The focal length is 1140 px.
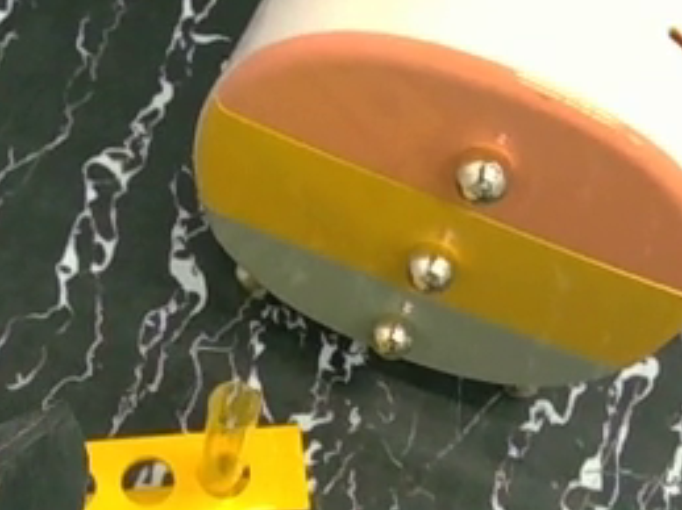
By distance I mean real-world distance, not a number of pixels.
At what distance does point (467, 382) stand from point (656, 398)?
11.3 cm

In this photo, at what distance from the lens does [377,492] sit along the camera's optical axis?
23.13 inches

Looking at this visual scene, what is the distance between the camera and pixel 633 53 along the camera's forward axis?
0.423 metres

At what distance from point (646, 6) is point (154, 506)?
11.18 inches

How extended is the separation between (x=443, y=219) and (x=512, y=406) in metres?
0.185

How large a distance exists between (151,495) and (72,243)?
185mm

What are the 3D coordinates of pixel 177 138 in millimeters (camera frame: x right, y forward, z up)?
(-92, 665, 66)

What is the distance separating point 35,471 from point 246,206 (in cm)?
39.0

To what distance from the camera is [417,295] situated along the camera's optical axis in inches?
21.06

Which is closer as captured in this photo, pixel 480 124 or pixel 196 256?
pixel 480 124

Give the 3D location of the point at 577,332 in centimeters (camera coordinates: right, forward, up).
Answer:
(11.0, 51.7, -3.6)

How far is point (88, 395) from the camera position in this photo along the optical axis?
1.924ft

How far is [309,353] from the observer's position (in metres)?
0.617

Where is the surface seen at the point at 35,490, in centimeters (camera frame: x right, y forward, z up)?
(-3.5, 13.5, -2.8)

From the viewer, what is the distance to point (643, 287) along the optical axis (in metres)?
0.470

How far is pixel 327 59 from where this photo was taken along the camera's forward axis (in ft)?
1.395

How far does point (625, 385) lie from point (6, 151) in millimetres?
369

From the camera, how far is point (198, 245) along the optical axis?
63.5 centimetres

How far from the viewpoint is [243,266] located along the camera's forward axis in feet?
1.891
